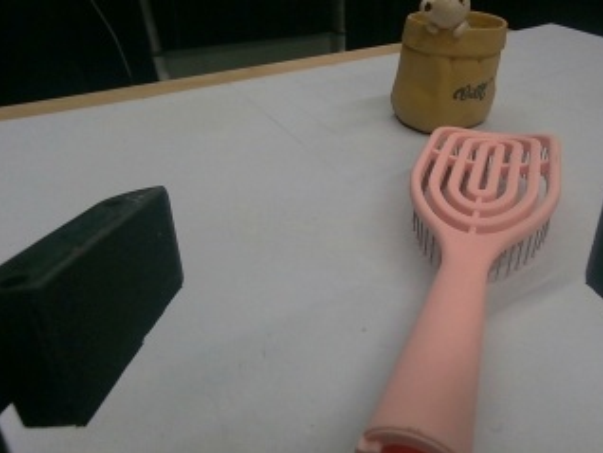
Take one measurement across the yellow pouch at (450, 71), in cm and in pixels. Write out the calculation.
Actual size ≈ 7.5 cm
Endpoints: (401, 62), (496, 80)
Apparent size = √((496 − 401)² + (80 − 62)²) = 97 px
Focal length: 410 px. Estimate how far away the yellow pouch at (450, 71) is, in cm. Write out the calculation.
Depth = focal length × actual size / apparent size = 410 × 7.5 / 97 = 31.7 cm
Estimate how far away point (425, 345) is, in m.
0.130
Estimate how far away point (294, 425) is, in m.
0.142
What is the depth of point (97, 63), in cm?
142.0
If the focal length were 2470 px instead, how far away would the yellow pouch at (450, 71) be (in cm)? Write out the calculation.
Depth = focal length × actual size / apparent size = 2470 × 7.5 / 97 = 191.0 cm
